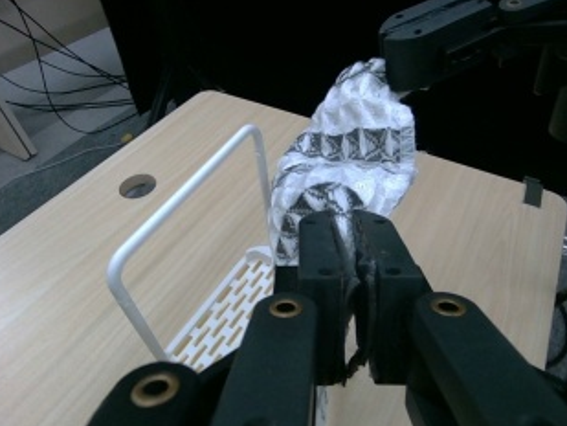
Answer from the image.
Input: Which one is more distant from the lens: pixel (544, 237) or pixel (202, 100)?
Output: Pixel (202, 100).
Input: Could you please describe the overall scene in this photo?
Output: A black robotic gripper is holding a patterned white and dark grey cloth above a light wood table, and part of another black robot arm is at the upper right. A white rack with a slotted base and a raised bar stands on the table. Behind the table there is a dark backdrop, with loose black cables on the floor to the left.
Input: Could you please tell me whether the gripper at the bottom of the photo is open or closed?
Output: It is closed on the fabric.
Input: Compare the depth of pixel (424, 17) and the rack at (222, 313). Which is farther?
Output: The rack at (222, 313).
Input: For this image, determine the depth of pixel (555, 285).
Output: 40.9 cm.
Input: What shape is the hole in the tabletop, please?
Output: Round.
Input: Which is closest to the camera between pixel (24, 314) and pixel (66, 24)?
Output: Pixel (24, 314).
